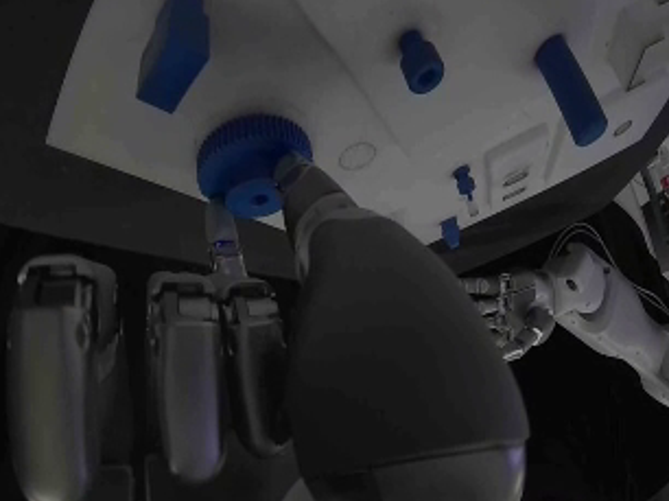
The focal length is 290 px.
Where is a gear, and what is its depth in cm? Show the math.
Pixel: (239, 156)
Edges: (224, 204), (277, 117)
Size in the image = √((277 − 224)² + (204 − 117)²) = 102 px
True size ≈ 4.4 cm
Distance from the camera = focal length × true size / size in the image = 290 × 4.4 / 102 = 12.5 cm
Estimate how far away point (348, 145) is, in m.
0.160
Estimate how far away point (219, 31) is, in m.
0.089
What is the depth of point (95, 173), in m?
0.138
